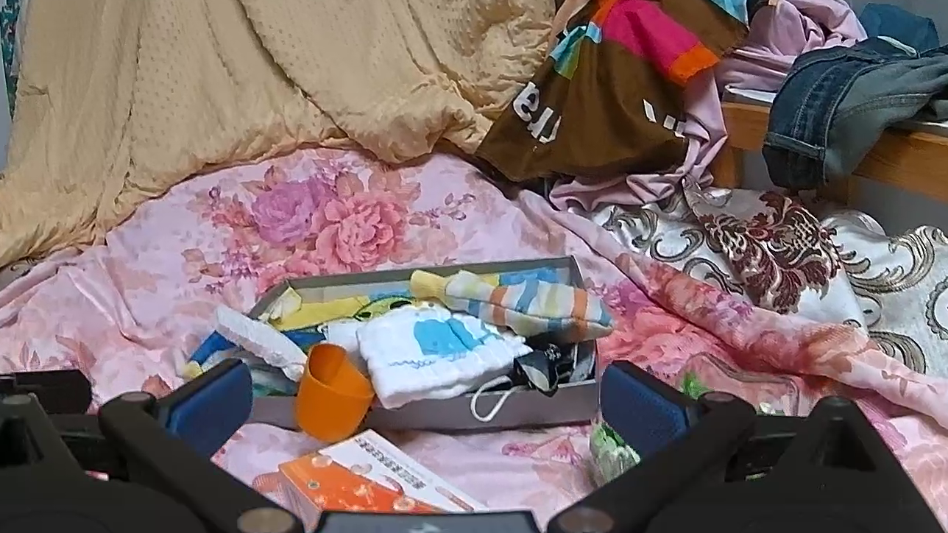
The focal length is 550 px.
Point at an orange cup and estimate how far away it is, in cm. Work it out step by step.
Location: (332, 403)
Opposite edges: (299, 384), (371, 405)
Size in pixels = √((371 - 299)² + (405 - 384)²) = 75 px
True size ≈ 5.3 cm
Depth = focal length × true size / size in pixels = 550 × 5.3 / 75 = 38.9 cm
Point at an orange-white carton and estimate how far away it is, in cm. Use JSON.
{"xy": [376, 480], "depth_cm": 31.2}
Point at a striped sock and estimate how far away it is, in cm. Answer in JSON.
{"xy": [523, 303], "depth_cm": 41.0}
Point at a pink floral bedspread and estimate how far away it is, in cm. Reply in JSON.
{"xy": [140, 311], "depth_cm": 59.9}
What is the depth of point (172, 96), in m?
0.886
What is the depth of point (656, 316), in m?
0.475
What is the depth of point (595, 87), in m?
0.687
